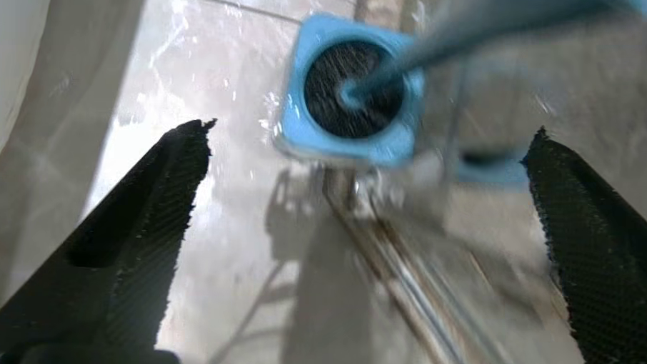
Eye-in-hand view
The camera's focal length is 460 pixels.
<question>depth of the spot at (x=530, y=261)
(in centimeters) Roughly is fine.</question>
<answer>The distance between the lens and the spot at (x=530, y=261) is 52 cm.</answer>
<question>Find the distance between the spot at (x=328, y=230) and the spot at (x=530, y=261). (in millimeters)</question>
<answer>Measured in 3D, the distance from the spot at (x=328, y=230) to the spot at (x=530, y=261) is 232 mm.</answer>
